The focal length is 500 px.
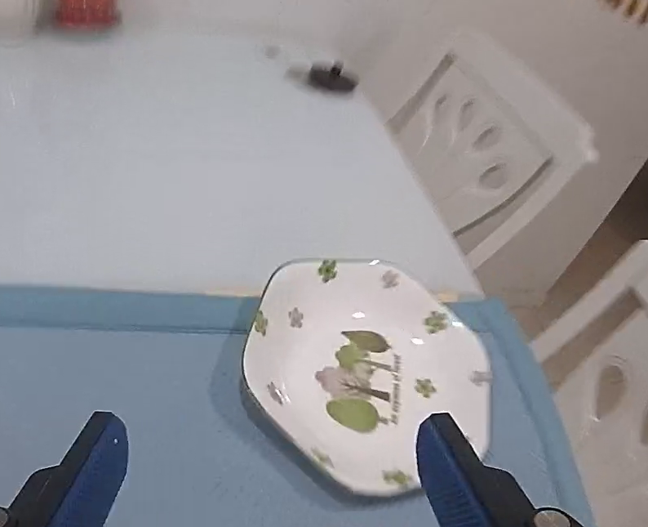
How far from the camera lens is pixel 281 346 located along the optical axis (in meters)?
0.328

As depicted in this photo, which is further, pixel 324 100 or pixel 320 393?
pixel 324 100

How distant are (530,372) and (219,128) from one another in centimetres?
40.3

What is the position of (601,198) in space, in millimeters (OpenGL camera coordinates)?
(822, 196, -1313)

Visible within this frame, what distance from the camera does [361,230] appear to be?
484mm

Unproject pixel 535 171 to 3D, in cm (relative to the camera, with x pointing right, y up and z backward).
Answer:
(25.7, 11.2, -56.1)

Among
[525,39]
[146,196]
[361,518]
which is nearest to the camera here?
[361,518]

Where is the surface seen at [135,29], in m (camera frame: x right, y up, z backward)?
(-0.283, 0.368, -0.680)

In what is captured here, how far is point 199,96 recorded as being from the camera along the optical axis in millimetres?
578

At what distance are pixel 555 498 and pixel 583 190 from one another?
46.06 inches

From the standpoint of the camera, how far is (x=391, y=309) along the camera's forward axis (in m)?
0.385

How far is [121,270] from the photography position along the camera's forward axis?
35.1 cm

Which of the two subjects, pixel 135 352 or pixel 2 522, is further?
pixel 135 352

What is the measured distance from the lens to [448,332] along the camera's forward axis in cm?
37.8

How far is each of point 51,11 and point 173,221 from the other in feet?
1.540

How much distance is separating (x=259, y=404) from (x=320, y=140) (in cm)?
38.6

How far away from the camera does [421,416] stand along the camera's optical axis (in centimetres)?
33.5

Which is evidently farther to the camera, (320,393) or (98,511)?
(320,393)

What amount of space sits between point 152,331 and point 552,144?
486 millimetres

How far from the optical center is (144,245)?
0.377 m

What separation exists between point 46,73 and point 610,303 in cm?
67.9

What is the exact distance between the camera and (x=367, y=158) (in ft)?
1.947

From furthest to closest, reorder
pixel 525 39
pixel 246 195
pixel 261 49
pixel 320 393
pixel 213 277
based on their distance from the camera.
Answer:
pixel 525 39 → pixel 261 49 → pixel 246 195 → pixel 213 277 → pixel 320 393
